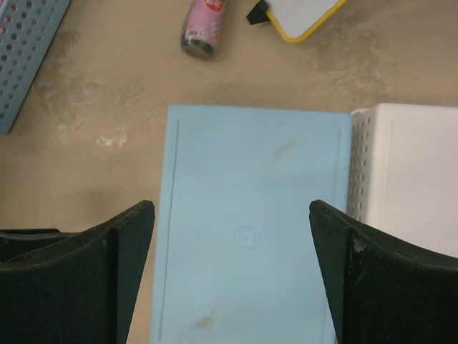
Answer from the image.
Please say if the small pink bottle is on the left or right of the tool.
Answer: My answer: left.
Tell me the sideways distance I'd have to cover to line up with the white basket located at (403, 193). Give it in inches.
Answer: Close to 6.4 inches to the right.
How far ahead of the fingertips, along the approach axis, is the white basket located at (403, 193)? Give it in inches.
Answer: Around 2.8 inches forward.
What side-to-side motion aligns the claw with the large container located at (29, 21)? Give it in inches.
Answer: My estimate is 10.2 inches to the left.
How much does the wrist need to advance for the fingertips to be even with the large container located at (29, 21)? Give it in inches.
Answer: Looks like 11.6 inches.
